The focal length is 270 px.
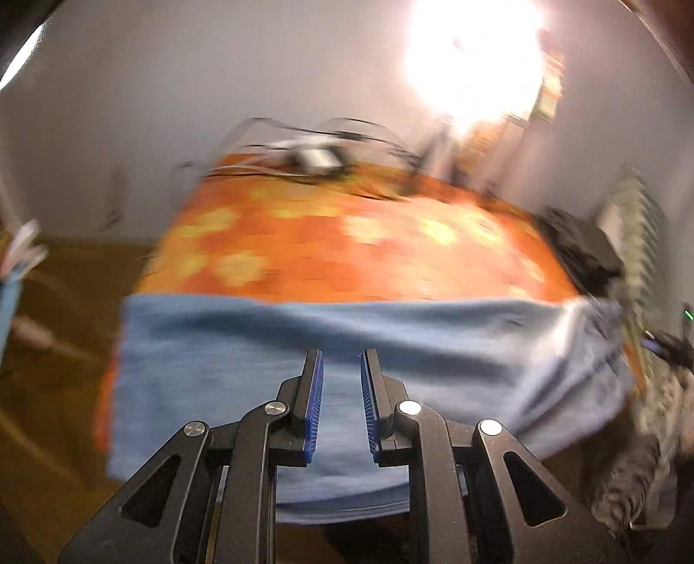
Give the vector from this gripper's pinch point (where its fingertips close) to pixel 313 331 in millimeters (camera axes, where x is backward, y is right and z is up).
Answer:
(-136, -30, -8)

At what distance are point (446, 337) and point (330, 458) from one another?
18.6 cm

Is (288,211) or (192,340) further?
(288,211)

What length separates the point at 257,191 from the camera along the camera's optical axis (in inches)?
16.51

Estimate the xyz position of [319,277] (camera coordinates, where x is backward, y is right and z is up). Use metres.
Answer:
(-0.333, -0.031, 0.015)

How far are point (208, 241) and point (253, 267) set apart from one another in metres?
0.09

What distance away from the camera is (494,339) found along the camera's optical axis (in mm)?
300

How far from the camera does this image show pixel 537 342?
0.31 m

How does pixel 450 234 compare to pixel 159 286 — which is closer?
pixel 159 286

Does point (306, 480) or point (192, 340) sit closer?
point (306, 480)

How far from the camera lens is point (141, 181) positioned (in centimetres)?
54.7

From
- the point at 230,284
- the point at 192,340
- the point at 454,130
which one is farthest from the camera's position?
the point at 454,130

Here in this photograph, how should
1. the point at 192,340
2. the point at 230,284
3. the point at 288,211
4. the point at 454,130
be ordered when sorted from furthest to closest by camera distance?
1. the point at 454,130
2. the point at 288,211
3. the point at 230,284
4. the point at 192,340

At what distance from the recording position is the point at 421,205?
46.9 centimetres

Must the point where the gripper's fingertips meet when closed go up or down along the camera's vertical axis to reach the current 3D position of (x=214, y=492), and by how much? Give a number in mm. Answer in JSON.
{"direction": "down", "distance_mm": 22}

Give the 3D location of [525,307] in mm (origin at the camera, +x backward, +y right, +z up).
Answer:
(-338, 279, -28)

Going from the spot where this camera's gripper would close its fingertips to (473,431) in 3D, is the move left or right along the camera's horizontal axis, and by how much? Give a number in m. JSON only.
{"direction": "right", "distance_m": 0.040}

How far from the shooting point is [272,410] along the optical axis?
74 mm

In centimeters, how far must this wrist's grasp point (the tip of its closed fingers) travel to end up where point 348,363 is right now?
12.8

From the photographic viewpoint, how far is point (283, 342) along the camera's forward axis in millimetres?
254

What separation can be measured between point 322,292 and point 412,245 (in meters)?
0.17

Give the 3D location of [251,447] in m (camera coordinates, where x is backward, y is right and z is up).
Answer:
(-0.058, -0.024, -0.042)

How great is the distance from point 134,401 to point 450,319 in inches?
14.58

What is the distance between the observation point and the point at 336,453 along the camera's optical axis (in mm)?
198

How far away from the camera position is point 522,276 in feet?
1.28

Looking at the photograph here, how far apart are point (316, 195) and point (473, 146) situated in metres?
0.38

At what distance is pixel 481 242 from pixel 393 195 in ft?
0.61
